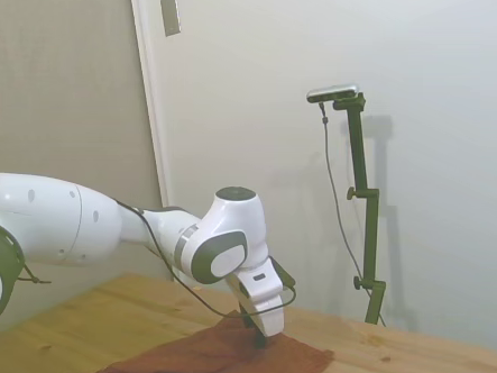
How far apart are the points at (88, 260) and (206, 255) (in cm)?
20.4
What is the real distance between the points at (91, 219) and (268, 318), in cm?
38.2
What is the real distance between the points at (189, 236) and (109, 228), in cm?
19.0
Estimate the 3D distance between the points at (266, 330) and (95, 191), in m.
0.398
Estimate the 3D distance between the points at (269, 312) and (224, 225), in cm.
17.9
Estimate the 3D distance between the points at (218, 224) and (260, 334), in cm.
27.8
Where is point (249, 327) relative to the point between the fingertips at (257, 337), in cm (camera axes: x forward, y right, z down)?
1.2, -1.5, -1.8
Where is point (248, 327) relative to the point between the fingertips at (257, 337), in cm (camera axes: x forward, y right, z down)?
1.1, -1.7, -1.8
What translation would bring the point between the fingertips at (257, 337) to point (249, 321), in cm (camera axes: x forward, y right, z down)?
0.5, -1.6, -3.1
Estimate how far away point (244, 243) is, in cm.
71.3
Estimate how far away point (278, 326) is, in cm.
77.5
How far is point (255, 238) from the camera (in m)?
0.746
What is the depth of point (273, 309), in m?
0.760
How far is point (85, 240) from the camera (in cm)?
52.9
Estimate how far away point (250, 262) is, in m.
0.768
